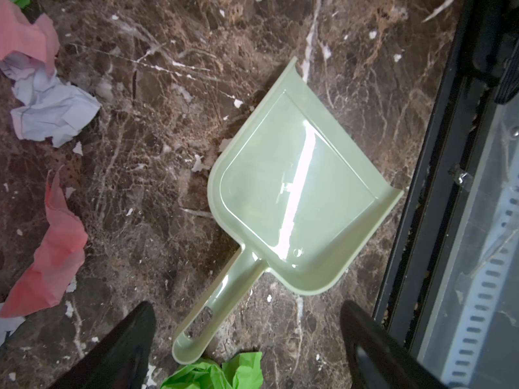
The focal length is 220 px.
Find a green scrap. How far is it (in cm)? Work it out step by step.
Location: (240, 374)
Edge pixels: (177, 370), (261, 370)
Size in the image = 261 - 177 = 84 px
Real size ≈ 6.6 cm
Distance = focal length × real size / size in the image = 220 × 6.6 / 84 = 17.3 cm
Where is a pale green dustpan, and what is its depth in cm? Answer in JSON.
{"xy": [302, 199], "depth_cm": 17.3}
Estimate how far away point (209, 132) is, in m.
0.16
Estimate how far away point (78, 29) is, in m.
0.14
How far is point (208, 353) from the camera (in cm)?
17.7
